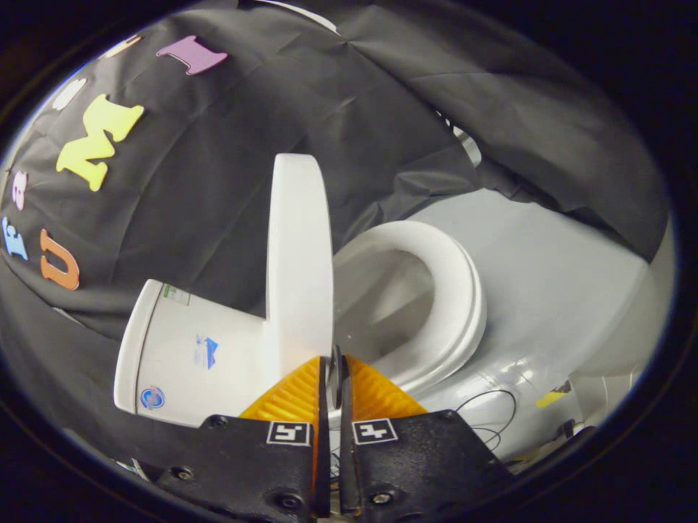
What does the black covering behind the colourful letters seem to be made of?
Fabric, by the look of it.
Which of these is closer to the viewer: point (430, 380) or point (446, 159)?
Point (430, 380).
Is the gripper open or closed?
The gripper looks closed, or very nearly so.
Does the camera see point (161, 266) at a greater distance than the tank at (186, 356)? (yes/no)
Yes.
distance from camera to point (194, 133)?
56.7 cm.
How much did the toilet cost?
Can't tell from the photo.
